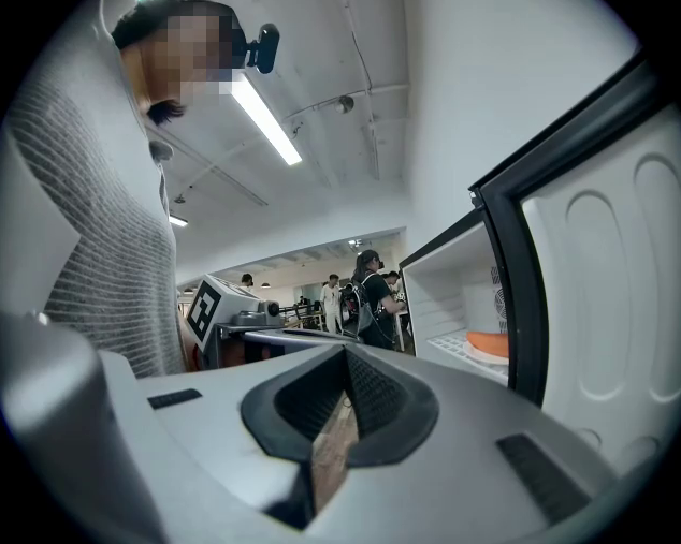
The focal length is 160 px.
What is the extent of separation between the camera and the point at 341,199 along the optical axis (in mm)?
2793

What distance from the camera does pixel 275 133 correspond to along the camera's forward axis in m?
1.27

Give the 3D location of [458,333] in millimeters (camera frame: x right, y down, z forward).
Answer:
(371, 197, 430)

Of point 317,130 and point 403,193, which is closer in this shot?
point 317,130

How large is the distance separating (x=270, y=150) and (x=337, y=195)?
1.38 meters

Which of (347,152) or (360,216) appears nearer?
(347,152)

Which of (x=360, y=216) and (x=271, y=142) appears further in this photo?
(x=360, y=216)

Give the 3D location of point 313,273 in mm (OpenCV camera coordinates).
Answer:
(-771, 32, 4511)

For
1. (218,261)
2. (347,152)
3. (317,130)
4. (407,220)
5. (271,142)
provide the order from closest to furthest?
1. (271,142)
2. (317,130)
3. (347,152)
4. (407,220)
5. (218,261)

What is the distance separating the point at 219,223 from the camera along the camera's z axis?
10.708 ft

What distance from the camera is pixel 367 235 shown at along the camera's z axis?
9.035 ft

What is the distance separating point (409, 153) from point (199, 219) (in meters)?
4.53

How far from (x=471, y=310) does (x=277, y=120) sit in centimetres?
201.9

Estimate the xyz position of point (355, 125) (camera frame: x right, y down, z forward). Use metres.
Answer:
(0.184, -1.906, 1.644)

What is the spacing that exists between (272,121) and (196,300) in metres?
1.84

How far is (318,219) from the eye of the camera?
2880 millimetres

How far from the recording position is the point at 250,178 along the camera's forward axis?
2327 mm

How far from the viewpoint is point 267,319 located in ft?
0.57

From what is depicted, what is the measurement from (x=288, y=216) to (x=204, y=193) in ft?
5.66

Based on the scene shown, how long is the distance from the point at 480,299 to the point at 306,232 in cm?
286.5

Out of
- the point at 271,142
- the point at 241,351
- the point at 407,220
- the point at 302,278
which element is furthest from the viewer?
the point at 302,278

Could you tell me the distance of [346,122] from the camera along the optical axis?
5.248ft

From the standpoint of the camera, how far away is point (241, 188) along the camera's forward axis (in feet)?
8.09
